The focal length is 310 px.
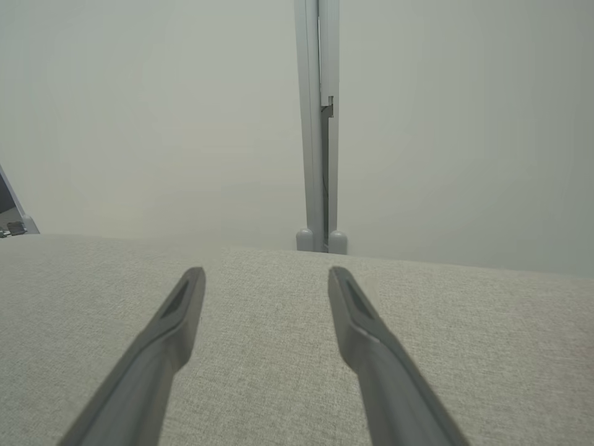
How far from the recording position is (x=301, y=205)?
0.67 metres

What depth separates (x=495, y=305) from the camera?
262 millimetres

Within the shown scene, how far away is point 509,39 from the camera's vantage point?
468 millimetres

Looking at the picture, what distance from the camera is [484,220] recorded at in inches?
22.80

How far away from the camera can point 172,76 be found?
613 mm

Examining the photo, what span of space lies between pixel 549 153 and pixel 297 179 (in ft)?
1.34

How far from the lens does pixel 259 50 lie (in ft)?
1.83

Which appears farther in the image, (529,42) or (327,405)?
(529,42)

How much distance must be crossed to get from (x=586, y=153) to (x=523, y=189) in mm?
91

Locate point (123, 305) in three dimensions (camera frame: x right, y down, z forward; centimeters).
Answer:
(-16.3, 7.7, 26.5)

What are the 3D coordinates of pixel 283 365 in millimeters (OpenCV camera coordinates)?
(-9, 96, 199)

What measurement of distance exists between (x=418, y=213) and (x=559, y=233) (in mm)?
222

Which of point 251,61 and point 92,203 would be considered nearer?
point 251,61

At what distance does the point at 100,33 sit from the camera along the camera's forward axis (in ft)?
2.00

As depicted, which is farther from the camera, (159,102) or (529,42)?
(159,102)

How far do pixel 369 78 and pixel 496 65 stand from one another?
7.00 inches

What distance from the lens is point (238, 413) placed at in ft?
0.55

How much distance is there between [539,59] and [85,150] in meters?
0.92

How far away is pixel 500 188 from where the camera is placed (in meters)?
0.55

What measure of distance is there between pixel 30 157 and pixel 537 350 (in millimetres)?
1131

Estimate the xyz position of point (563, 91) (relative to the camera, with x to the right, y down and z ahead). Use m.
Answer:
(0.377, -0.185, 0.475)

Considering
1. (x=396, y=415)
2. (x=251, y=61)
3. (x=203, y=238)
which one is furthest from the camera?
(x=203, y=238)

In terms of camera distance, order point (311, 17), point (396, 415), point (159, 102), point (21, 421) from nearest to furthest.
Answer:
point (396, 415) → point (21, 421) → point (311, 17) → point (159, 102)
